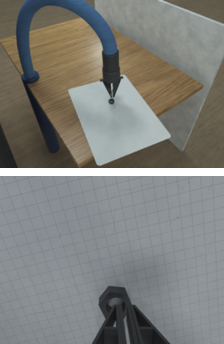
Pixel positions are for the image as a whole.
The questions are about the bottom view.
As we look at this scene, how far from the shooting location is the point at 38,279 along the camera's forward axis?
132mm

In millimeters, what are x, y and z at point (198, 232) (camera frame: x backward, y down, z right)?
(-129, -23, 73)

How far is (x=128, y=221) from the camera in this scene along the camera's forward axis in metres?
0.124

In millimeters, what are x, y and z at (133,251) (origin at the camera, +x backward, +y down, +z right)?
(-130, -7, 18)

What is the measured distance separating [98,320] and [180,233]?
0.109 metres

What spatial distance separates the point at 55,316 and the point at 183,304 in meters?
0.124

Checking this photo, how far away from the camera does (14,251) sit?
4.92 inches

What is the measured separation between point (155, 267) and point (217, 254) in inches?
2.17

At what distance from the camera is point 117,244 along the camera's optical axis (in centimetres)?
12.8

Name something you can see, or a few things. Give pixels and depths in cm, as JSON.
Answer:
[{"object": "nut", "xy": [111, 294], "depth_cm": 12.4}]

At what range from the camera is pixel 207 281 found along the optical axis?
0.460 ft

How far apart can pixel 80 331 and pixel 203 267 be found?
13.1 centimetres

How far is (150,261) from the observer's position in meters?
0.133

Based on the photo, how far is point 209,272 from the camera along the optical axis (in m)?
0.138

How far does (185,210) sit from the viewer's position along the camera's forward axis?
0.407ft
